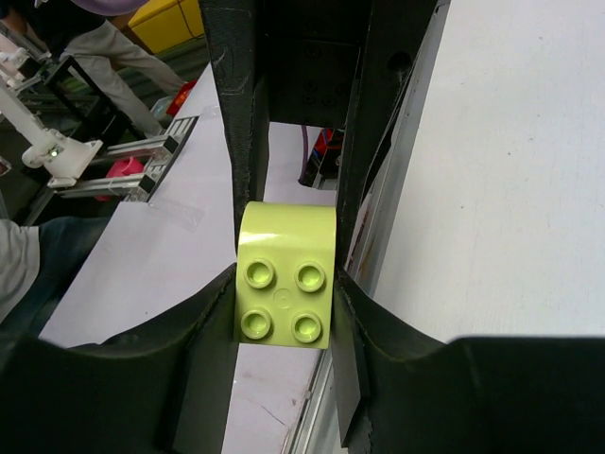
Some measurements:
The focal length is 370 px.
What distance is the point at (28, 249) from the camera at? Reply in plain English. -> 103.2 cm from the camera.
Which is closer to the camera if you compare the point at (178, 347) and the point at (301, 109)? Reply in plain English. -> Closer: the point at (178, 347)
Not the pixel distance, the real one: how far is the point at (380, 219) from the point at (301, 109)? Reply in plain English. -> roughly 28.7 cm
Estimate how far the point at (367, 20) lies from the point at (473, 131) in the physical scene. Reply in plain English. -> Close to 37.8 cm.
